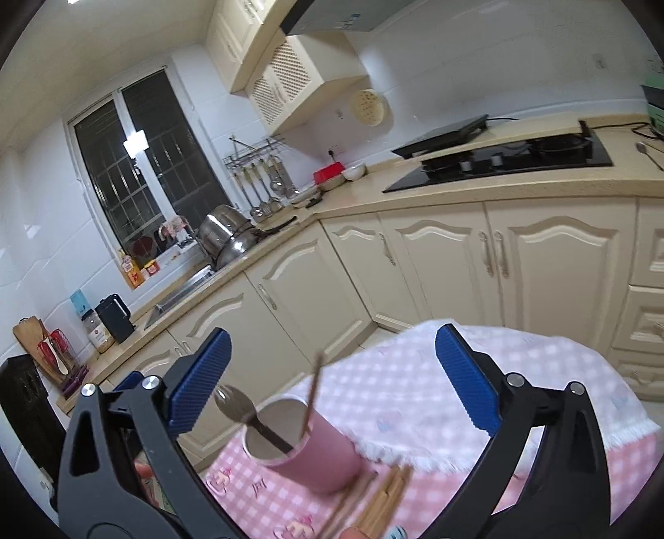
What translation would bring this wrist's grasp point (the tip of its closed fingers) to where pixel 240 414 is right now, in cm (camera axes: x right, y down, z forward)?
(-9.6, 12.4, 7.9)

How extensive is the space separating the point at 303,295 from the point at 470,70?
127.1 cm

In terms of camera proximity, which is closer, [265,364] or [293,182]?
[265,364]

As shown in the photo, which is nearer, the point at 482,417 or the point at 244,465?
the point at 482,417

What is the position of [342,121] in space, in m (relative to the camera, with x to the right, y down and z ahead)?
(0.054, -0.847, 1.471)

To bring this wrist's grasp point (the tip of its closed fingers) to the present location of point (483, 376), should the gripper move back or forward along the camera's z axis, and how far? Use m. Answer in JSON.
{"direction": "back", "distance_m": 0.060}

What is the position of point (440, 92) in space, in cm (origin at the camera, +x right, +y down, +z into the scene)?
(47.6, -73.4, 91.4)

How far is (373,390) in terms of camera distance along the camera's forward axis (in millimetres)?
305

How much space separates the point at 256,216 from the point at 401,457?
1585 millimetres

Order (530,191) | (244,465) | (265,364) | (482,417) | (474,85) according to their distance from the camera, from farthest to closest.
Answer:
(265,364), (474,85), (530,191), (244,465), (482,417)

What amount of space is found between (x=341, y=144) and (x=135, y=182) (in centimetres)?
140.8

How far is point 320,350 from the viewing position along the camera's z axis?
126.3 centimetres

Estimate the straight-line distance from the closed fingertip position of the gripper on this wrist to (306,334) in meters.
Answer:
1.15

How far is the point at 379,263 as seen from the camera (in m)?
1.04

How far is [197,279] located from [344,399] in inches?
49.95

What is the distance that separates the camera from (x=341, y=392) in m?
0.33

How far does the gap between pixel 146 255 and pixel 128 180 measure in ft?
1.69

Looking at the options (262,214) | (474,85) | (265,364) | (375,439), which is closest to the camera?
(375,439)

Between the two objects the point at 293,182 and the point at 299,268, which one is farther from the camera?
the point at 293,182

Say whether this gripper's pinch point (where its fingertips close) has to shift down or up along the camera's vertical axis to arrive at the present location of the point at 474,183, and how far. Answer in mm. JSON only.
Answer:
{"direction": "up", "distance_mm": 215}

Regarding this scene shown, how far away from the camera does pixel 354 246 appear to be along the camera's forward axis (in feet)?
3.66

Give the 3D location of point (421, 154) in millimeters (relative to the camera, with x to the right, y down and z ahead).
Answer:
(282, -328, 756)

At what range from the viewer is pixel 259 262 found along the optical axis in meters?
1.08

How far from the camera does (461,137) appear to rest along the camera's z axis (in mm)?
607

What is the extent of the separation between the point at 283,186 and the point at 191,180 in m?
0.63

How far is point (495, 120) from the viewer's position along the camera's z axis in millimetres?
791

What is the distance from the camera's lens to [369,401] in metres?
0.29
